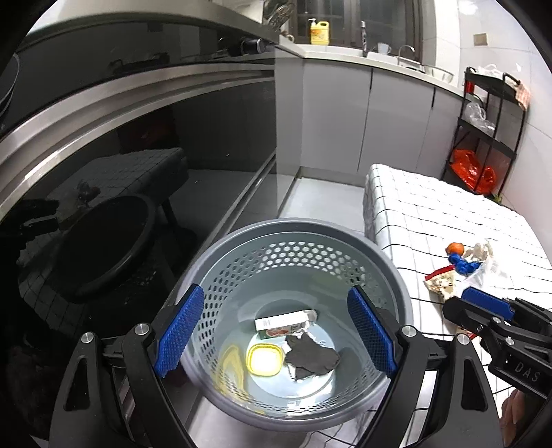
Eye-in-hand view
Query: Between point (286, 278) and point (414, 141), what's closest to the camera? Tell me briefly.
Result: Of point (286, 278) and point (414, 141), nearest the camera position is point (286, 278).
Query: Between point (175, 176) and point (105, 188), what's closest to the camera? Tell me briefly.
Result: Of point (175, 176) and point (105, 188), nearest the camera position is point (105, 188).
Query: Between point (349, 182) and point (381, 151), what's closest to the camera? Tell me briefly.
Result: Of point (349, 182) and point (381, 151), nearest the camera position is point (381, 151).
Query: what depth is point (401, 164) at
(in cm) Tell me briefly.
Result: The estimated depth of point (401, 164) from the camera is 102.4 centimeters.
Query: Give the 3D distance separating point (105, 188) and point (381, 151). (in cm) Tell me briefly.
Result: The straight-line distance between point (105, 188) and point (381, 151) is 121.7 centimeters.
